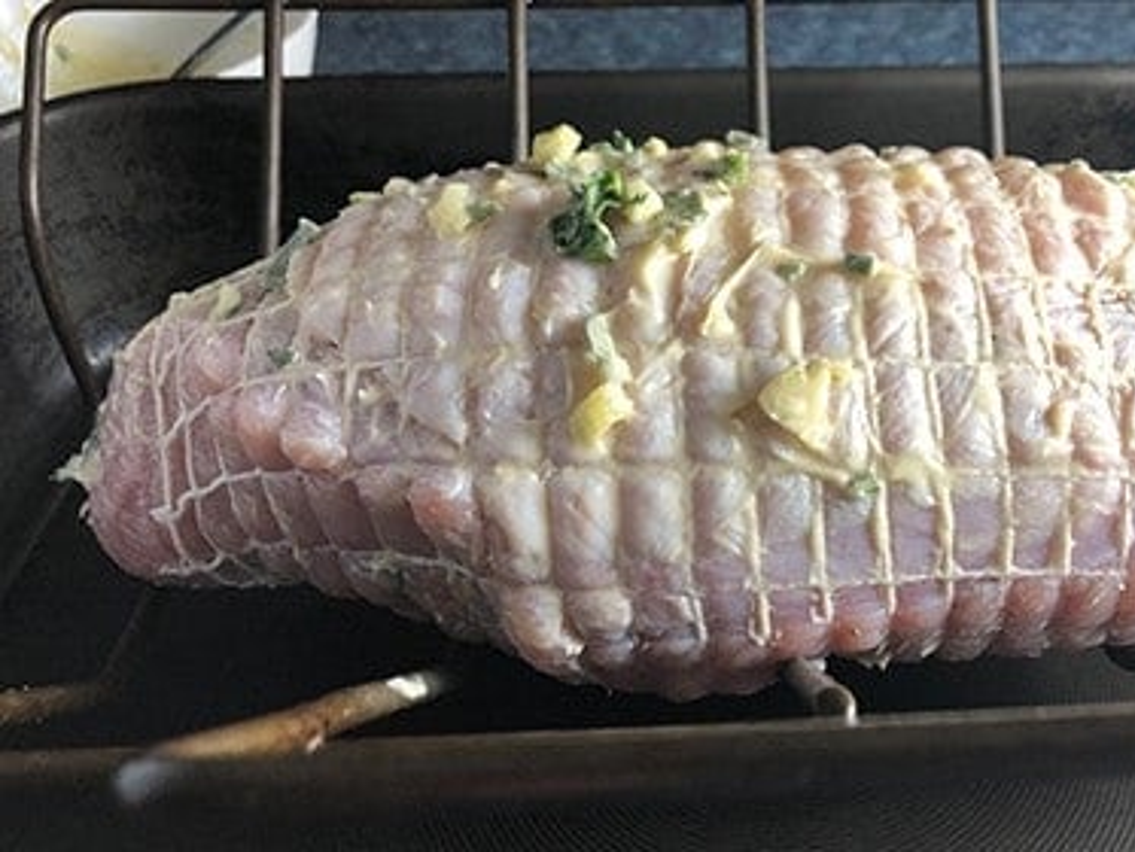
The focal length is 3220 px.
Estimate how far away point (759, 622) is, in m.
0.665
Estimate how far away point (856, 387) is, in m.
0.653
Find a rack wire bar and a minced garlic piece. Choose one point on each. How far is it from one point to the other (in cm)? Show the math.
Rack wire bar: pixel (287, 728), depth ≈ 59.9 cm
Minced garlic piece: pixel (807, 400), depth ≈ 64.6 cm
Gap across the image ≈ 11.5 cm
Depth gap = 64.6 − 59.9 = 4.7 cm
Total distance = √(gap across the image² + depth gap²) = √(11.5² + 4.7²) = 12.4 cm
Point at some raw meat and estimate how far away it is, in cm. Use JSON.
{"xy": [765, 412], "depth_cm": 64.8}
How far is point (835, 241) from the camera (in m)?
0.674
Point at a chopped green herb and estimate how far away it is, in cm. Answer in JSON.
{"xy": [588, 217], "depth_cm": 66.6}
